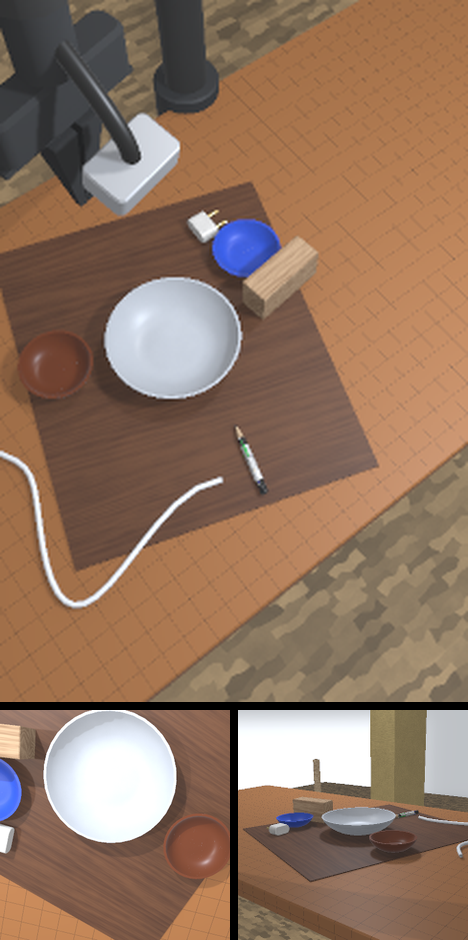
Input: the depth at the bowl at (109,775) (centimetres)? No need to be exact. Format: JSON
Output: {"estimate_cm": 38}
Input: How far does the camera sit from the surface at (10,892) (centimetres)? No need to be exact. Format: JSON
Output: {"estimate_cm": 44}
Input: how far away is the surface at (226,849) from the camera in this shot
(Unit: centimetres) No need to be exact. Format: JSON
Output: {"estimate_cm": 38}
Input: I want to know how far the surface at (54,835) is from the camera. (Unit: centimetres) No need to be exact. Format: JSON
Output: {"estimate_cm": 41}
